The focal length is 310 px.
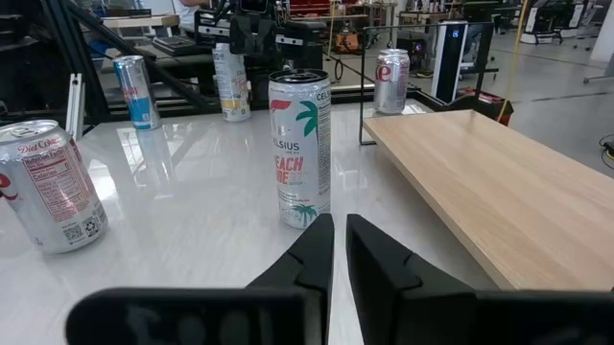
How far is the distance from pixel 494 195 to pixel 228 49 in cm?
50.0

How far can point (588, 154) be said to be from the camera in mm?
2128

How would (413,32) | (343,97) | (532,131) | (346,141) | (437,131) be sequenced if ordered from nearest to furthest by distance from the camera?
(437,131), (346,141), (343,97), (532,131), (413,32)

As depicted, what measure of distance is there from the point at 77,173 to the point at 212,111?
43.4cm

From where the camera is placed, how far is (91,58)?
632 millimetres

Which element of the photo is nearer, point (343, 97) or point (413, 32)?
point (343, 97)

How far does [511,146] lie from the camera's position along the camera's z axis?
394 millimetres

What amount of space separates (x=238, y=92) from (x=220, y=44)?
0.09 m

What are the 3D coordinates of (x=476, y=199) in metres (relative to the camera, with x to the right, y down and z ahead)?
(0.153, 0.024, 0.292)

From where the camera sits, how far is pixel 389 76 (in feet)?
1.98

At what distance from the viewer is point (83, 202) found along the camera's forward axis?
11.92 inches

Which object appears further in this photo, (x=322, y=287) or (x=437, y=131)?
(x=437, y=131)

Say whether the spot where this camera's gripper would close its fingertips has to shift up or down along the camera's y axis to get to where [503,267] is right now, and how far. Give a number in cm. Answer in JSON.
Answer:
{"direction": "down", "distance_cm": 4.7}

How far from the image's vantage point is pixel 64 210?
290mm

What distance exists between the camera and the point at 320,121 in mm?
278

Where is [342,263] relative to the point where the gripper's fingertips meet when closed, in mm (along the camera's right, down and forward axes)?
(17, 66, 187)

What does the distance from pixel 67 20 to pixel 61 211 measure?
0.49 metres

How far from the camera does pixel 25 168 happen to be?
26.0 cm

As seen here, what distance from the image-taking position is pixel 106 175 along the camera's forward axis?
461 millimetres

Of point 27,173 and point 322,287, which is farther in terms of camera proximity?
point 27,173

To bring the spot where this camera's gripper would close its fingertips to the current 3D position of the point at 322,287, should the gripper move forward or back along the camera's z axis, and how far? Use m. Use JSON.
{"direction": "back", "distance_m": 0.049}

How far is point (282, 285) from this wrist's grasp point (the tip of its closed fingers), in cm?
5.3

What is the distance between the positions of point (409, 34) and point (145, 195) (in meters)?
4.38

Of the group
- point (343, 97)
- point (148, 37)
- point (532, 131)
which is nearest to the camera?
point (343, 97)

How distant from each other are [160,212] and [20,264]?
5.22 inches

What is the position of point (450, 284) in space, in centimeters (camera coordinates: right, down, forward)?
(2.7, 2.2, 6.1)

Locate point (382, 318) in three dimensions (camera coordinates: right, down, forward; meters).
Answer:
(0.016, 0.034, 0.072)
